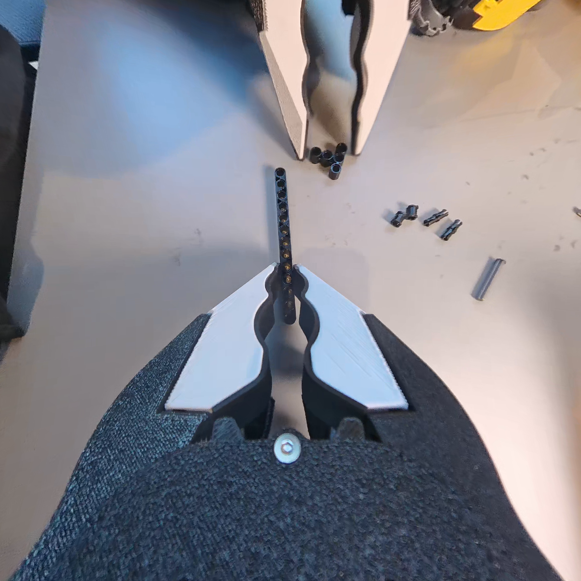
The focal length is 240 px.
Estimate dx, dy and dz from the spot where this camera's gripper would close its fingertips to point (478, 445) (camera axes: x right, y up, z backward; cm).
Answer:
(4.3, -5.0, 9.7)

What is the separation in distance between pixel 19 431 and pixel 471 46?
1.335 feet

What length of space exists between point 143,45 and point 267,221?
168 millimetres

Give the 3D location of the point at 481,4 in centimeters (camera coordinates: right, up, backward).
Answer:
(13.1, 19.6, -16.7)

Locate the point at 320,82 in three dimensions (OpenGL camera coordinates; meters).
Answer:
(0.023, 0.156, -0.183)

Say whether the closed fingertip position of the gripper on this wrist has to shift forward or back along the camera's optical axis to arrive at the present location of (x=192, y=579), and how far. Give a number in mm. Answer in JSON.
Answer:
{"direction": "back", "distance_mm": 115}

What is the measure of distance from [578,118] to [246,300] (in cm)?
28.2

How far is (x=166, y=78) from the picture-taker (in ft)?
0.590

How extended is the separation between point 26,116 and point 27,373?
17.8cm

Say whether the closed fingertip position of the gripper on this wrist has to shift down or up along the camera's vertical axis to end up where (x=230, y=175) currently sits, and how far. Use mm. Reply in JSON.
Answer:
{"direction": "up", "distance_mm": 65}

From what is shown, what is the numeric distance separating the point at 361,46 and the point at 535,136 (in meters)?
0.152

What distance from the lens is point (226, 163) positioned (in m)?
0.170

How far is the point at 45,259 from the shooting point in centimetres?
15.6

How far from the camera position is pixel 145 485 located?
0.151 ft

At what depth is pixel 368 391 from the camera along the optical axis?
6.7cm

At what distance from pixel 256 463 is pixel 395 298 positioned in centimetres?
13.6

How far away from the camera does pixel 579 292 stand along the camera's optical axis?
162 mm

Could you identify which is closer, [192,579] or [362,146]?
[192,579]

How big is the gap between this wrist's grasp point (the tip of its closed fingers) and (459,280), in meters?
0.112

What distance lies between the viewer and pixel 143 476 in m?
0.047

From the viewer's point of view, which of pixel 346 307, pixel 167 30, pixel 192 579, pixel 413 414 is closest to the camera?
pixel 192 579

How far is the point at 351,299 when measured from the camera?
15.7cm

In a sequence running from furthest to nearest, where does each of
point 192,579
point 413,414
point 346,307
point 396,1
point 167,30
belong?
1. point 167,30
2. point 396,1
3. point 346,307
4. point 413,414
5. point 192,579

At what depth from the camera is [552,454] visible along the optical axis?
14.5cm

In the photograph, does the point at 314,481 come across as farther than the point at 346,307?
No

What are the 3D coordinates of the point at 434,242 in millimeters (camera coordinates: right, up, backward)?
(97, 32, -165)

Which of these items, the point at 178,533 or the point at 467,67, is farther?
the point at 467,67
